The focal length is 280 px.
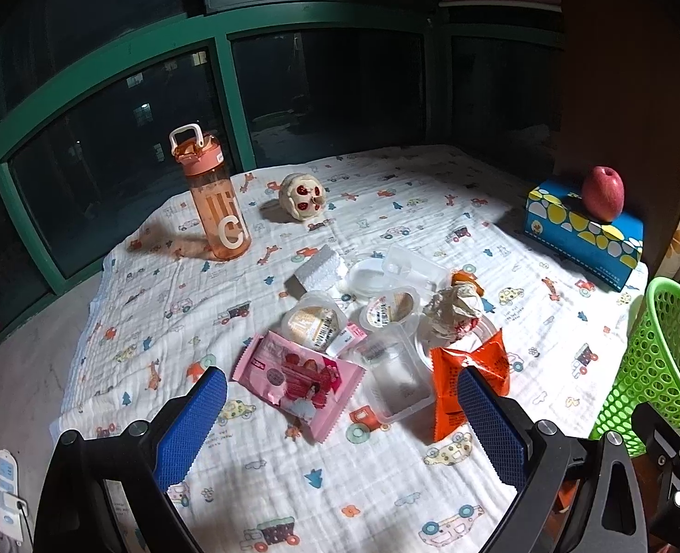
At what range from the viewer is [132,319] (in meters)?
0.378

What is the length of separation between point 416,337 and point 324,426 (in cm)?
13.2

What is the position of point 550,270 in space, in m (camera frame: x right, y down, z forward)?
(0.329, -0.013, 0.356)

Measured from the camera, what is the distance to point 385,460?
0.682ft

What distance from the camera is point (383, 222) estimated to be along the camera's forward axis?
0.500 meters

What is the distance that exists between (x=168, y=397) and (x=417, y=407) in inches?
11.07

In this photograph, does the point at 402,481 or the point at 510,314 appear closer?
the point at 402,481

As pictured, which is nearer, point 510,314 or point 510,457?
point 510,457

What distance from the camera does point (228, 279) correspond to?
426 mm

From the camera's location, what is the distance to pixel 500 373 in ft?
0.717

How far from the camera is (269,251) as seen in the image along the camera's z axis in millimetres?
470

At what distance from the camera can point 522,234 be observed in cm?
43.2

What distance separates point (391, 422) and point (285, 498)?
12.1cm

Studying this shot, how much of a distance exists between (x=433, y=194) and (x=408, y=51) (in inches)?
19.37

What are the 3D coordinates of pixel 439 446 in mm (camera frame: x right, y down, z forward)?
(89, 150, 209)

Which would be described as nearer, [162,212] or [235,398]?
[235,398]

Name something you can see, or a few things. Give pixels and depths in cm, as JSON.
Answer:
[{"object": "cartoon-print cloth", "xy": [294, 506], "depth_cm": 18.1}, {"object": "pink wrapper", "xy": [298, 381], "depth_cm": 26.0}]

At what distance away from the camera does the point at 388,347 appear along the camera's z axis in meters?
0.298
